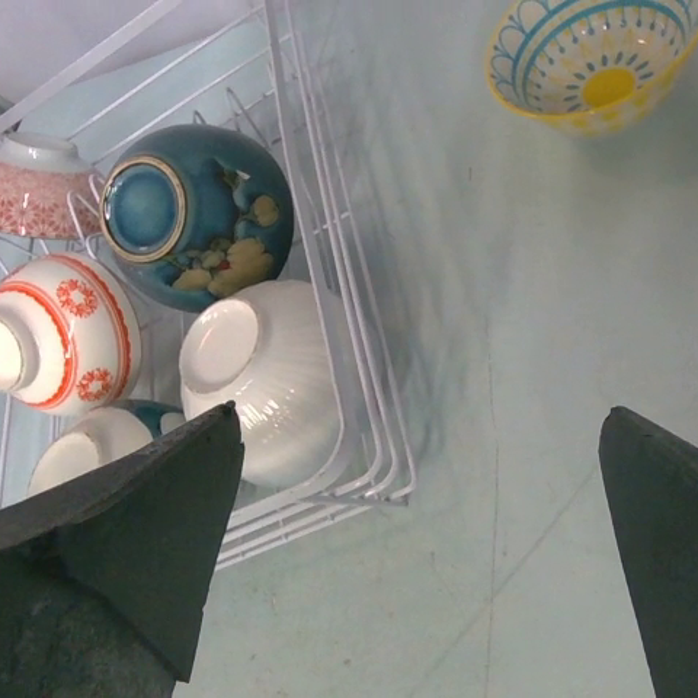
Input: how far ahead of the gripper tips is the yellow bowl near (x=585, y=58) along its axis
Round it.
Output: 0.31 m
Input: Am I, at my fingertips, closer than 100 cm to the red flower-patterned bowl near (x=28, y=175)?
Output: yes
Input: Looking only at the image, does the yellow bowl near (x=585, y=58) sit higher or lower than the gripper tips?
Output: higher
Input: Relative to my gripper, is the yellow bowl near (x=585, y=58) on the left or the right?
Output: right
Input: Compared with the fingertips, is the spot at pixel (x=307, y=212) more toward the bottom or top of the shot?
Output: top
